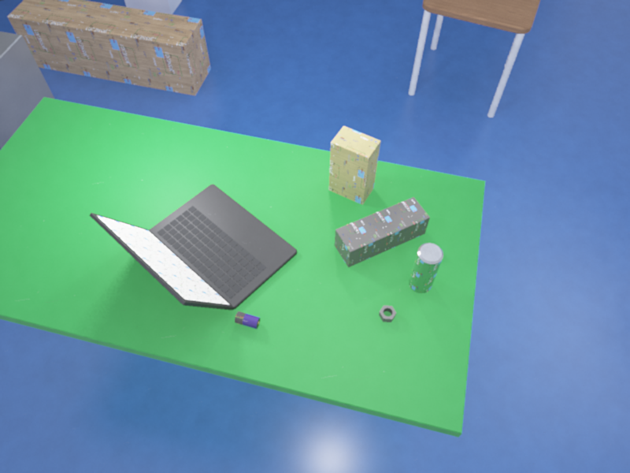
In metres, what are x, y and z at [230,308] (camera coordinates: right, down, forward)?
(-0.184, 0.157, 1.141)

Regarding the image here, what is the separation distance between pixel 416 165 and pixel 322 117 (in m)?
0.491

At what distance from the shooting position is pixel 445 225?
4.255 ft

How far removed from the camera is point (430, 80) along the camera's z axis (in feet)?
8.389

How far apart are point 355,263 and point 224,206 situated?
36.2 centimetres

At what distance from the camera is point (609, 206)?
2117 mm

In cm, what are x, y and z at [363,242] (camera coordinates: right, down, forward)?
(10.9, 1.3, 118.6)

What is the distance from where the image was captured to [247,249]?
124.0cm

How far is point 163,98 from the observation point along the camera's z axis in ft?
8.112

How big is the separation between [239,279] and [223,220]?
6.92 inches

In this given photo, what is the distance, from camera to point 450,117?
2.407 m

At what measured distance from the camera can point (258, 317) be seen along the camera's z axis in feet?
3.708

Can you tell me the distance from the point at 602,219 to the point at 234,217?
1.555 m

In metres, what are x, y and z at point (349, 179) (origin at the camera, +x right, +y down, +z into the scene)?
(0.084, -0.140, 1.283)

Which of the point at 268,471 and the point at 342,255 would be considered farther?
the point at 268,471

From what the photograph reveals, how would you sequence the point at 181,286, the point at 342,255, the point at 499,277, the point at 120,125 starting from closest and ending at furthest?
the point at 181,286 → the point at 342,255 → the point at 120,125 → the point at 499,277

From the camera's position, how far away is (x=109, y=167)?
140.0 cm

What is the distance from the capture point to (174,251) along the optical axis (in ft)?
4.056

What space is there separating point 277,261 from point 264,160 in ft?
1.089

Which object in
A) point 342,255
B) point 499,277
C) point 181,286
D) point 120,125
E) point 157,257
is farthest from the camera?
point 499,277

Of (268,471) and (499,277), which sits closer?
(268,471)

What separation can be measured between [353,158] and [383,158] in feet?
3.526
